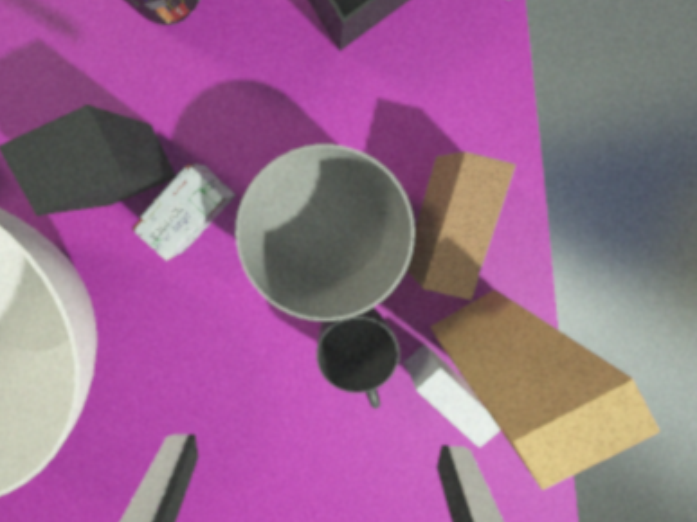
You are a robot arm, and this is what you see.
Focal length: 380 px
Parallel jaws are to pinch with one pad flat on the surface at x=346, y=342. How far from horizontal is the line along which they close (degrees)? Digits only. 89
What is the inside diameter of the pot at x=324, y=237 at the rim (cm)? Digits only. 12.5
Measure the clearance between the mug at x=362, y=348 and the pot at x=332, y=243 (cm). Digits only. 1.1
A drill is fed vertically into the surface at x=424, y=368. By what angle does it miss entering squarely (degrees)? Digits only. 89
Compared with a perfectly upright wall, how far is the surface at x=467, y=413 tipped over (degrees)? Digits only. 89
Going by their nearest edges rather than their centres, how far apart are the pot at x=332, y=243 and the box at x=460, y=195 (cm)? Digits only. 2.1
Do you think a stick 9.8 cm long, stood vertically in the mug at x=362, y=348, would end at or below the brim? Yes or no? No
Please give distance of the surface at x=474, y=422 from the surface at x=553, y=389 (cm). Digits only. 13.5
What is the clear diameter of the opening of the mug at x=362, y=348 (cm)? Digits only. 6.8
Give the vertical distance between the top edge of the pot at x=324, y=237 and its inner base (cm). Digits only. 8.5
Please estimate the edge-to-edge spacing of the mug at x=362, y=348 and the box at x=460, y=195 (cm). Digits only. 4.4
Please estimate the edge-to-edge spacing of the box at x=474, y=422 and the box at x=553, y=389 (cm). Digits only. 0.6
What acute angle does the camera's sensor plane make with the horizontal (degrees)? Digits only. 13
